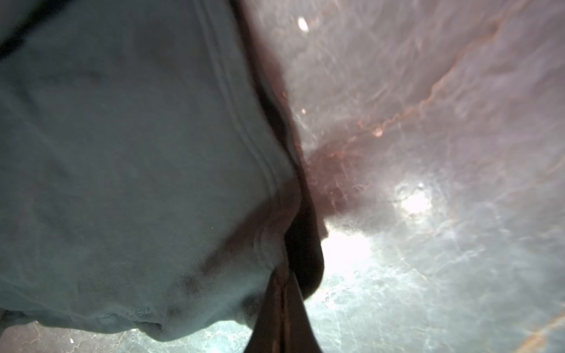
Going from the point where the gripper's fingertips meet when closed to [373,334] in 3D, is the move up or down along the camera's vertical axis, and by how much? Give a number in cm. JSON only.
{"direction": "down", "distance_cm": 5.2}

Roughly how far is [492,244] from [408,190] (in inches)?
1.85

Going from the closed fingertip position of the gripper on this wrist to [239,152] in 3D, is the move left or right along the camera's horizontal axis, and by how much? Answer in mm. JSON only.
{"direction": "left", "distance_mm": 23}

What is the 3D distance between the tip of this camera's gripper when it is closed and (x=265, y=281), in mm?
46

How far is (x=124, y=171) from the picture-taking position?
0.460 feet

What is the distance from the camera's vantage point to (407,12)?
0.089 meters

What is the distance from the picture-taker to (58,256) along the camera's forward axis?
0.585 feet

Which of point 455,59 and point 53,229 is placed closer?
point 455,59

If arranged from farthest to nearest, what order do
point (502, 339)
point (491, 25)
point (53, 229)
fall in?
point (53, 229) > point (502, 339) > point (491, 25)

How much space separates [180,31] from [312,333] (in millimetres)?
143

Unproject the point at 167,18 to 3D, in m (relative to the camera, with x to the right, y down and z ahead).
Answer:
(-0.061, -0.078, 0.108)

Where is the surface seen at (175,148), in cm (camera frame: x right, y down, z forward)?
(-6.5, -1.3, 12.5)

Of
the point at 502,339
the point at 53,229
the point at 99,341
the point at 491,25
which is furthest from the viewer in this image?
the point at 99,341

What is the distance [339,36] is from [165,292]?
20.9 cm

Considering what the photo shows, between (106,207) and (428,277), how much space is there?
0.226 m

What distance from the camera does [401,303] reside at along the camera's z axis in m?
0.122

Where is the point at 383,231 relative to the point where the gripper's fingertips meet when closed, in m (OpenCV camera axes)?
(0.062, -0.018, 0.020)

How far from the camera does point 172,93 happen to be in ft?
0.383

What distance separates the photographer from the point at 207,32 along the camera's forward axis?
0.351 ft

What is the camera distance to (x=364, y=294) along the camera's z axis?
0.419ft

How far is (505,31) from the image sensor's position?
0.267 ft

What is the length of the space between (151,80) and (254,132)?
0.225 feet

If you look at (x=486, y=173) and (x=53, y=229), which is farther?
(x=53, y=229)

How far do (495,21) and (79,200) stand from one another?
0.273 metres

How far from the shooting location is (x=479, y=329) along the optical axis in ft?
0.367

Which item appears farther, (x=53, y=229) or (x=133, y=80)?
(x=53, y=229)

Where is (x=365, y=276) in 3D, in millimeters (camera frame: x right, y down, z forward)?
(54, 62, 125)
